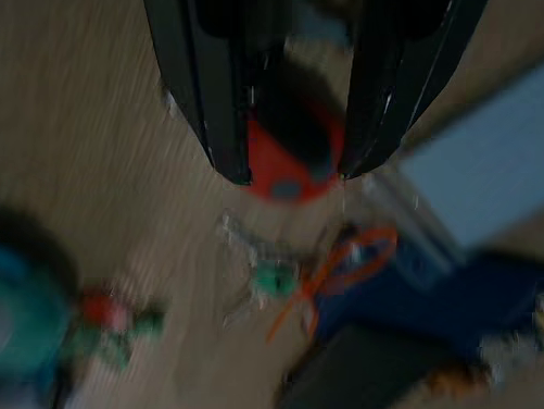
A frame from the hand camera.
### What distance is pixel (112, 136) from the camera at in cm? Leave out the unit.
16.2

### depth from camera for pixel (167, 36)
Use cm. Leave out the unit.
6.8

### depth from camera for pixel (445, 358)
Use cm. Leave out the unit.
23.3

### is pixel (395, 317) behind pixel (98, 214) depth-wise
True or false?
True

### Camera-to-pixel (471, 22) range in cm? Leave out the unit.
6.8

